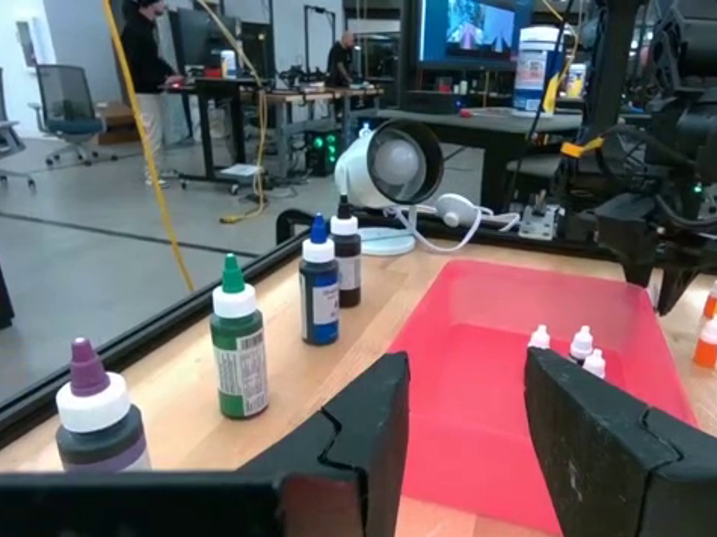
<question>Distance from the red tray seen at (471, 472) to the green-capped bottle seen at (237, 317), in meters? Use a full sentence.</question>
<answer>The estimated distance from the red tray seen at (471, 472) to the green-capped bottle seen at (237, 317) is 0.176 m.</answer>
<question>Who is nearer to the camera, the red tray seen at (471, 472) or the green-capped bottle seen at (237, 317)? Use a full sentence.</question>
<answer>Comparing the red tray seen at (471, 472) and the green-capped bottle seen at (237, 317), the smaller distance from the camera belongs to the red tray.</answer>
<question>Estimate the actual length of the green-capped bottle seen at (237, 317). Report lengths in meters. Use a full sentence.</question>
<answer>The true length of the green-capped bottle seen at (237, 317), not its pixel size, is 0.117 m.</answer>
